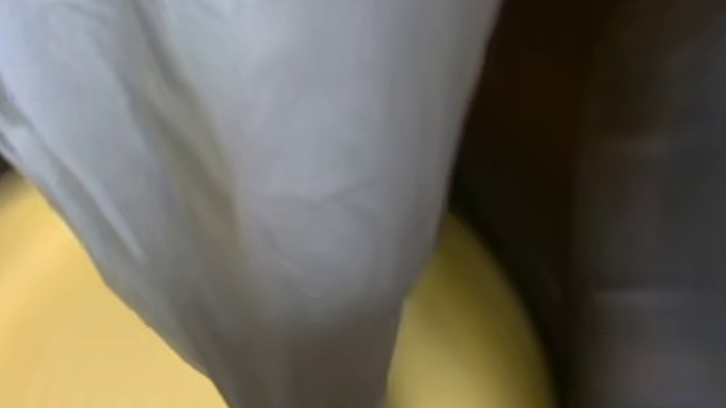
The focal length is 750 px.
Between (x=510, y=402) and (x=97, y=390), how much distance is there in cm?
12.3

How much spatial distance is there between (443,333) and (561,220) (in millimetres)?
49

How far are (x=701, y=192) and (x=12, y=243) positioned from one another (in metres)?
0.203

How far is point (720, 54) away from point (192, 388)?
187 millimetres

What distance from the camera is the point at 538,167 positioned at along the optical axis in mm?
231

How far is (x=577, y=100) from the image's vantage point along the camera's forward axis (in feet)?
0.768

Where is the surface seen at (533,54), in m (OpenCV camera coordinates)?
(0.052, -0.046, 0.236)

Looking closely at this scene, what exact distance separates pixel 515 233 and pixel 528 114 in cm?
3.7

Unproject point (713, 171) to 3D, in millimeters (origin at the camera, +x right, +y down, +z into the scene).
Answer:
(102, -9, 229)

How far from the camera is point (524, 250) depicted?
228 millimetres

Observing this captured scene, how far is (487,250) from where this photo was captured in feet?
0.748

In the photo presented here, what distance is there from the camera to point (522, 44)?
23.7 centimetres

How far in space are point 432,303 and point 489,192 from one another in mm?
38

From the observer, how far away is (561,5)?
0.238m

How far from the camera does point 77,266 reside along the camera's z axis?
22.3 cm

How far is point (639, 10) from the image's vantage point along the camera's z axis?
0.778 ft

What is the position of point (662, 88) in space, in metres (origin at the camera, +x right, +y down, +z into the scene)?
(0.089, -0.034, 0.233)

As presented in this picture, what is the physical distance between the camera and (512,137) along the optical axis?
23.3 cm
